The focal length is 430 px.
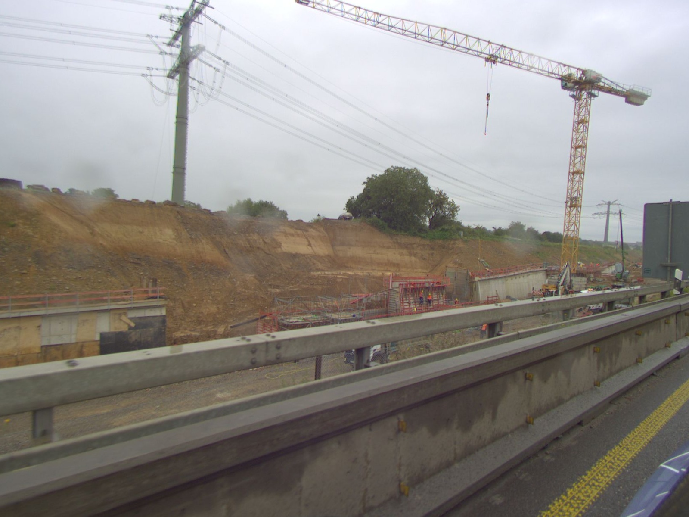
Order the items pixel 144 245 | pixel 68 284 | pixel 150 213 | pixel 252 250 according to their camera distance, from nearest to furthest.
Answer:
pixel 68 284 → pixel 144 245 → pixel 150 213 → pixel 252 250

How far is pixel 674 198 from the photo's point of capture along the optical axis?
458 inches

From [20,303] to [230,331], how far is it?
19.6 m

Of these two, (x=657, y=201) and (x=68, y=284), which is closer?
(x=657, y=201)

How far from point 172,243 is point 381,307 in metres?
28.7

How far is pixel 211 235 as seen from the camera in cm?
6253

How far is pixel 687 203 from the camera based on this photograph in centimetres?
1148

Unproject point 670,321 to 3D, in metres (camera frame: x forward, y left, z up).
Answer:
(6.41, -4.75, -0.89)

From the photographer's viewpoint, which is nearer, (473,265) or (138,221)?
(138,221)

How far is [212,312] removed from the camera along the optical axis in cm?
4911

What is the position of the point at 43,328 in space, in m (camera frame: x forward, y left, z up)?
(29.97, 21.54, -4.86)

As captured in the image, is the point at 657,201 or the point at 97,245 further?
the point at 97,245

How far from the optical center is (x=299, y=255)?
72.4 metres

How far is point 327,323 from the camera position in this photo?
5252 cm

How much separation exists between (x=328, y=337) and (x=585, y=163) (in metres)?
49.6

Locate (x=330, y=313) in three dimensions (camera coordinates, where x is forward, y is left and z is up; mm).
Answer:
(45860, 1484, -5702)

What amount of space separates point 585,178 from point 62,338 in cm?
7038

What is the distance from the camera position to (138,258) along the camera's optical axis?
5067cm

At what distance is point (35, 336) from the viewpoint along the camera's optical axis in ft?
97.2

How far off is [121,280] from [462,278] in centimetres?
5209

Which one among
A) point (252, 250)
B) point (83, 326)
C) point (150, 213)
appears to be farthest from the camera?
point (252, 250)

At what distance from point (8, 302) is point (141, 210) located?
99.5ft

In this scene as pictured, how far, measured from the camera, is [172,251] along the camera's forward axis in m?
54.3
